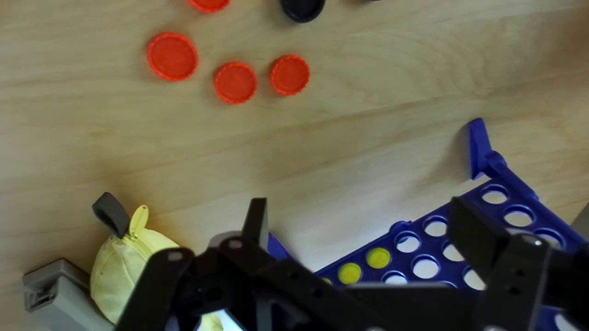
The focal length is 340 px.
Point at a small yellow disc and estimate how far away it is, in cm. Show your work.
Location: (350, 271)
Edges: (338, 273), (361, 273)
Size in pixels = 361 - 338 = 23 px
Actual size ≈ 2.4 cm
Distance = focal length · actual size / size in pixels = 340 · 2.4 / 23 = 35.5 cm
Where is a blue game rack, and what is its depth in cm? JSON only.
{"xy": [546, 225], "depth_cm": 31.7}
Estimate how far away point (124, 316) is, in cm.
8.3
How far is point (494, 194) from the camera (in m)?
0.368
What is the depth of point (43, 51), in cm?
20.7
